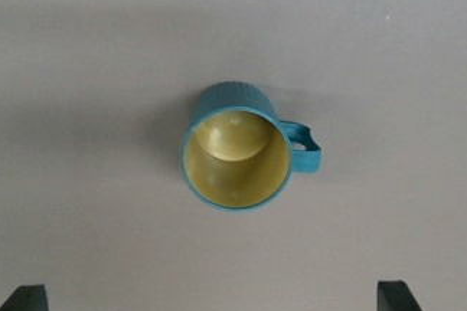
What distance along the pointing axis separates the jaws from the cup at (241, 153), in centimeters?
33.0
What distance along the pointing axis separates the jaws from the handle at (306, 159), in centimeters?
25.6
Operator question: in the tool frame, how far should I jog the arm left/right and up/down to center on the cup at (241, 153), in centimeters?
right 0.6, down 3.5
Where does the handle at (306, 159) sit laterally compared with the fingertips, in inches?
right 2.2
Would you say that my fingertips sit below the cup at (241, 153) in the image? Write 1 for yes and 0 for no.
1
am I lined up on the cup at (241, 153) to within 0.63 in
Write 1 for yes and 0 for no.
0
